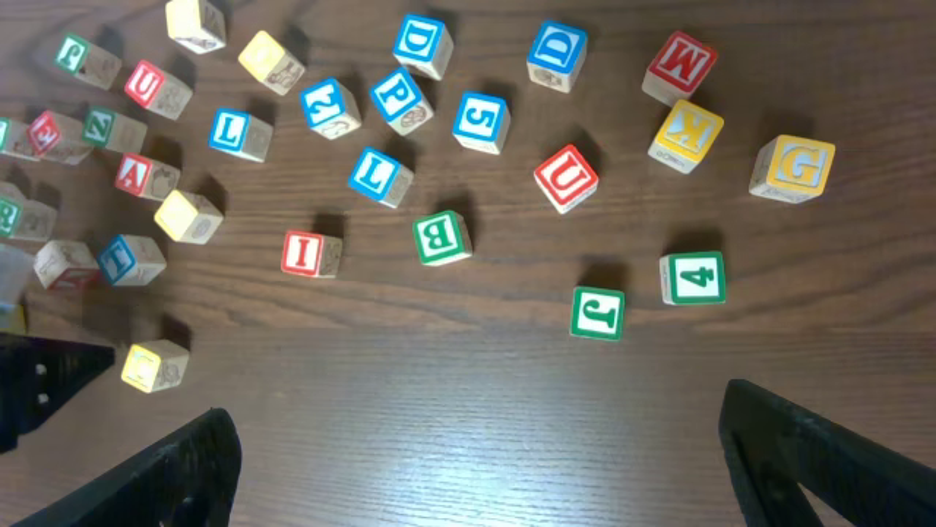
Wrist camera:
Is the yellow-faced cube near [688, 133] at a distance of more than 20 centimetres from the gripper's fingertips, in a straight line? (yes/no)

Yes.

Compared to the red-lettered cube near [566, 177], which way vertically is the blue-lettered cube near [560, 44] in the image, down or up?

up

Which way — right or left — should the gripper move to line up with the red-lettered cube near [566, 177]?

right

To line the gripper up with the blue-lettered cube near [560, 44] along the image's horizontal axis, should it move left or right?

right

